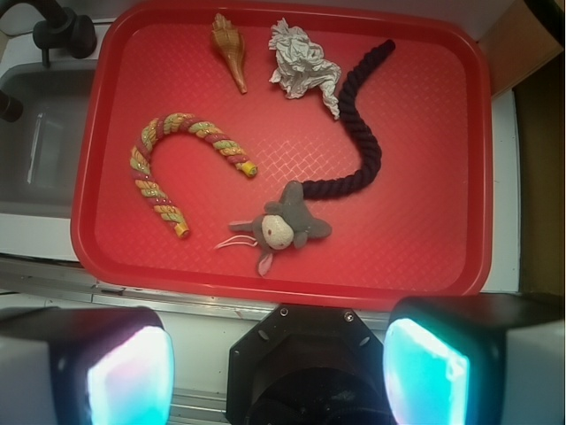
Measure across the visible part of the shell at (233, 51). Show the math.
Real size ≈ 2.1 cm
Edges: (223, 58), (243, 46)
Size in pixels = √((243 - 223)² + (58 - 46)²) = 23 px
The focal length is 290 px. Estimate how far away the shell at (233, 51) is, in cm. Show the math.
Depth = focal length · real size / size in pixels = 290 · 2.1 / 23 = 26.5 cm
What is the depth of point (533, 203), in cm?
25.0
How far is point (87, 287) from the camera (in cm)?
26.5
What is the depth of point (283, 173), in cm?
26.4
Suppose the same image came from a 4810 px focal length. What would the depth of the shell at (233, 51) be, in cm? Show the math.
Depth = focal length · real size / size in pixels = 4810 · 2.1 / 23 = 439.2 cm
